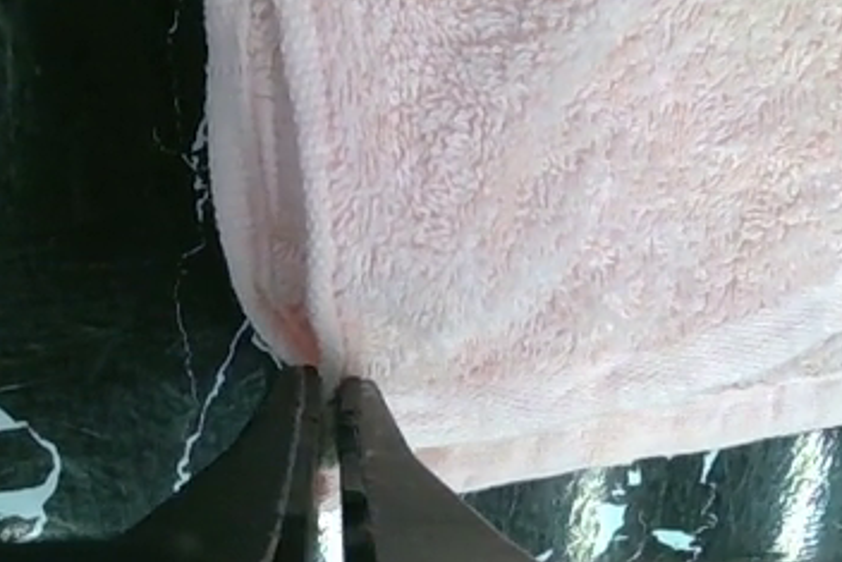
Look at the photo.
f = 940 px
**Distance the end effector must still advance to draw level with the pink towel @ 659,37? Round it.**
4 cm

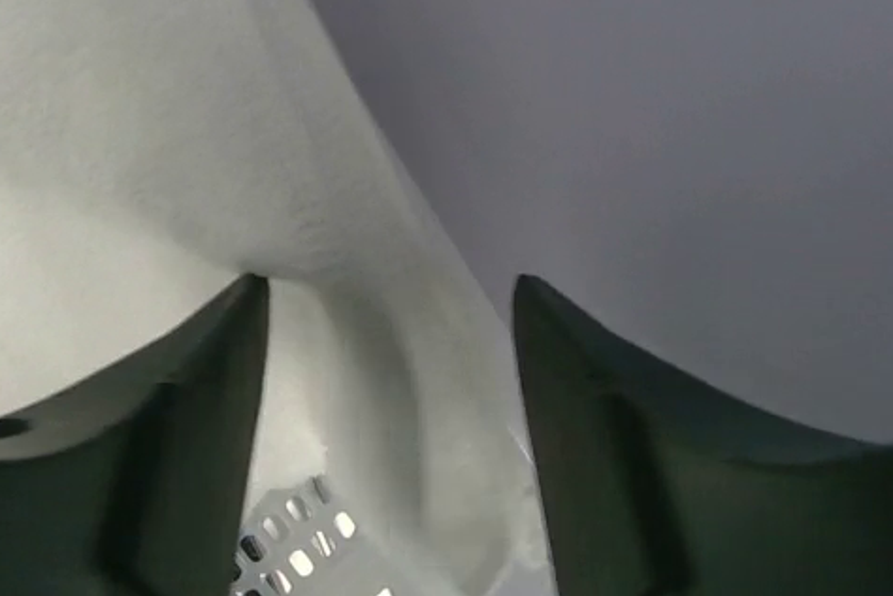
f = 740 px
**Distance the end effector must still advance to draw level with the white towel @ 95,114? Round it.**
3 cm

